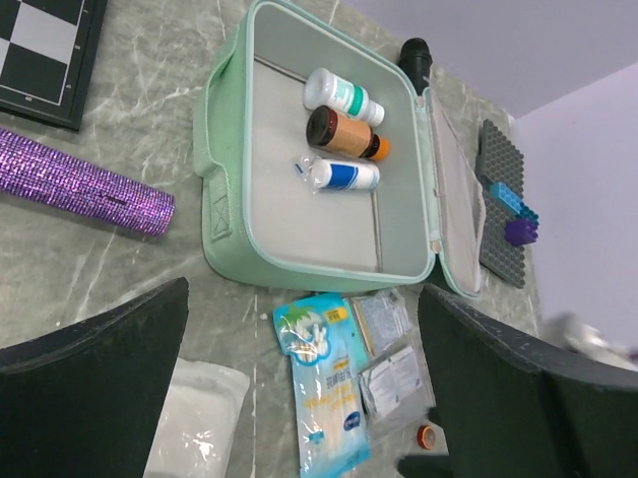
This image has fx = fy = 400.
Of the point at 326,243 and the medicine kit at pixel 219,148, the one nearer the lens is the medicine kit at pixel 219,148.
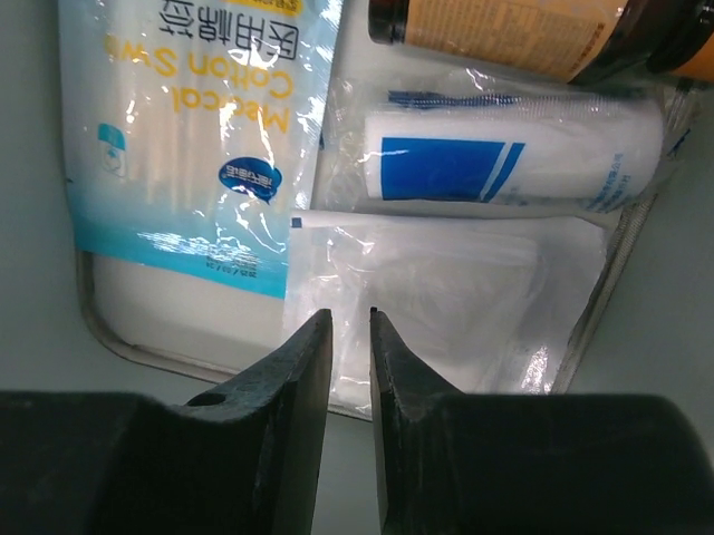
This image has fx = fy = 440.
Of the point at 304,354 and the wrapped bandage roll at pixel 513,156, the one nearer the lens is the point at 304,354.
